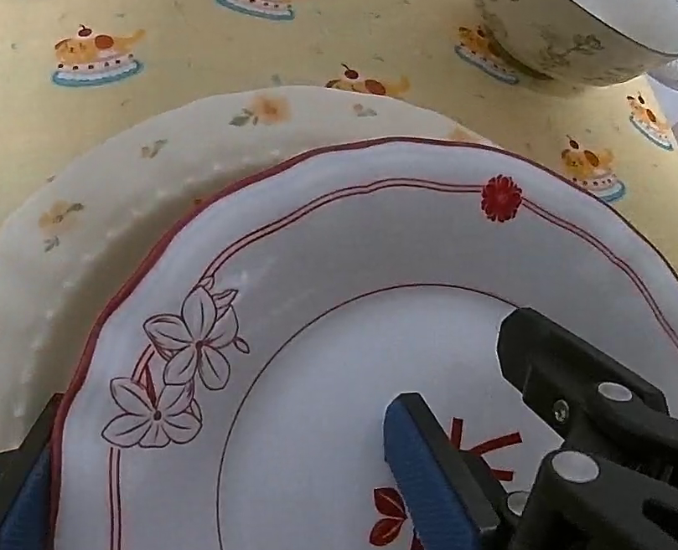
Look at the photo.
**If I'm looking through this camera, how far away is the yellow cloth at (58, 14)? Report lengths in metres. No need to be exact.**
0.18 metres

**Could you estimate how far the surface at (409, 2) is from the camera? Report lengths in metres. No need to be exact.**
0.23 metres

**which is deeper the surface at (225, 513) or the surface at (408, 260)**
the surface at (408, 260)

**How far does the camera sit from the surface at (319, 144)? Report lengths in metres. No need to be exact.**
0.14 metres

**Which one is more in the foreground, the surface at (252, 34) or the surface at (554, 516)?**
the surface at (554, 516)

